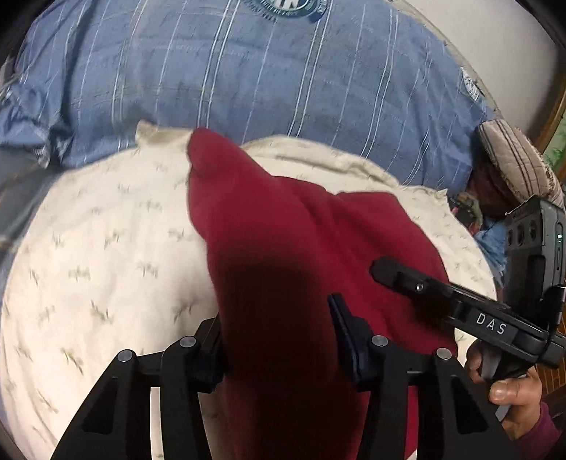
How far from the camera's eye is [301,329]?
0.287 feet

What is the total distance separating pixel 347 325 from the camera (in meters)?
0.086

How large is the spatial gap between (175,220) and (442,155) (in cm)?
62.3

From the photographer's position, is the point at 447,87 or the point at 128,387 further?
the point at 447,87

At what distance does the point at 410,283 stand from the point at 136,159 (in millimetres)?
322

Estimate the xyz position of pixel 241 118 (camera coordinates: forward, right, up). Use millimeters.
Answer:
(291, -59, 161)

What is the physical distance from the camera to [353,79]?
313 millimetres

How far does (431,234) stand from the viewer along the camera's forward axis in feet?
1.105

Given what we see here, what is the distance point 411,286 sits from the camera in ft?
0.446

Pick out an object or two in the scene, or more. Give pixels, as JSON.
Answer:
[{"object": "striped brown cushion", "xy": [517, 162]}, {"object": "dark red folded knit garment", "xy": [281, 239]}]

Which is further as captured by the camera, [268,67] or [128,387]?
[268,67]

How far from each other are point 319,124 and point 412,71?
0.264 m

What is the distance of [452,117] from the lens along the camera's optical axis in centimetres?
41.4

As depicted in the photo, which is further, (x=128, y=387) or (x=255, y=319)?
(x=255, y=319)

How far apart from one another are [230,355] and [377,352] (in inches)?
2.27

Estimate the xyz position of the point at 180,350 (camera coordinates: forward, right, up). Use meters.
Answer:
(0.066, -0.037, -0.043)

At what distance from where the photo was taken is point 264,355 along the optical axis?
0.263 ft

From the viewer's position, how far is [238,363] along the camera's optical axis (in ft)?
0.258
